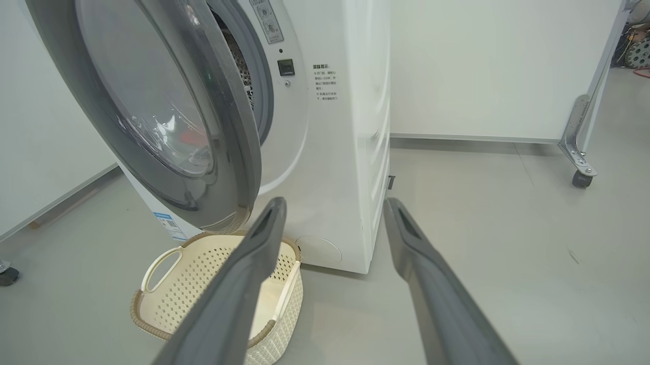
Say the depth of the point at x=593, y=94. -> Roughly 72.0 cm.
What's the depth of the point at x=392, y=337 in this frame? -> Roughly 49.9 cm.
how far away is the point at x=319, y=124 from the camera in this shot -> Roughly 37.0 cm.
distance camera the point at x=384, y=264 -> Roughly 63.6 cm.
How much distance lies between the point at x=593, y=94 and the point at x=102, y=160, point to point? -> Roughly 186.9 cm.
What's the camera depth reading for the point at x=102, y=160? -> Roughly 113.5 cm.
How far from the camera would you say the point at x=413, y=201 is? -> Roughly 81.3 cm.
